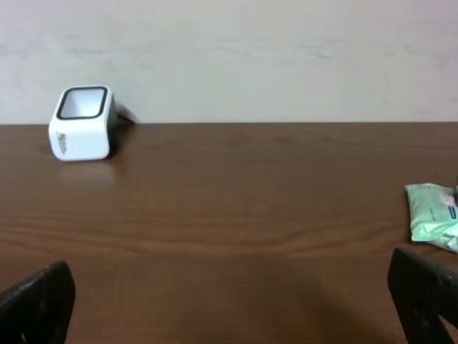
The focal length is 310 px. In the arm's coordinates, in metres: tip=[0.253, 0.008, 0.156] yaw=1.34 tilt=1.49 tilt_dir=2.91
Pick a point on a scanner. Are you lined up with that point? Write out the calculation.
Scanner: pixel (82, 123)
Going straight down, the gripper lands: below the image
Error right in the image ≈ -0.206 m
Error up in the image ≈ 0.353 m
Image right, in the arm's axes = (cos(yaw), sin(yaw)) = (cos(1.34), sin(1.34)) = (0.229, 0.973)
Image up, in the arm's axes = (-sin(yaw), cos(yaw)) = (-0.973, 0.229)
Move = error right × image right + error up × image up = -0.206 × (0.229, 0.973) + 0.353 × (-0.973, 0.229) = (-0.391, -0.120) m
Target = tip + move = (0.253, 0.008) + (-0.391, -0.120) = (-0.138, -0.112) m
Length of the move = √((-0.391)² + (-0.120)²) = 0.409 m
Lined up (within 0.02 m)? 0.409 ≥ 0.02, so no
